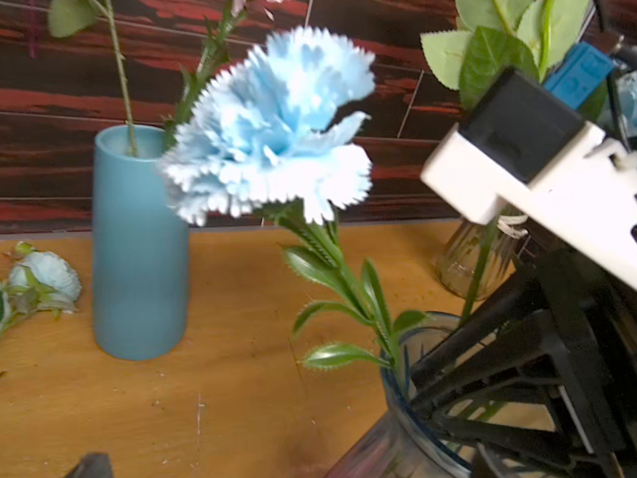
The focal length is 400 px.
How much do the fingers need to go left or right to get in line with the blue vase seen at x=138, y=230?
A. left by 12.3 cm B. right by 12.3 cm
A
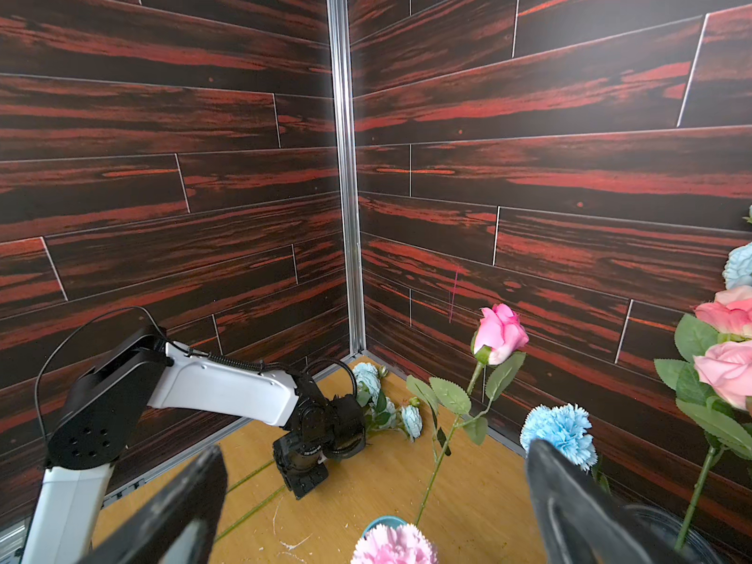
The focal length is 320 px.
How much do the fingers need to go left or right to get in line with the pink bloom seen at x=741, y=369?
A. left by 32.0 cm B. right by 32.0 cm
B
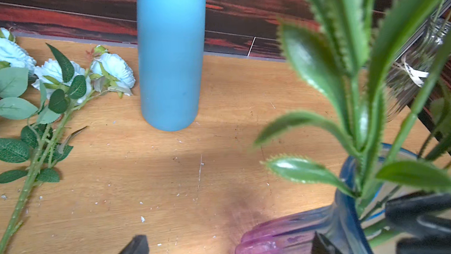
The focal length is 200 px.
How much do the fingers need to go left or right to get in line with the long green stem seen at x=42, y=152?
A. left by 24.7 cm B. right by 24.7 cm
A
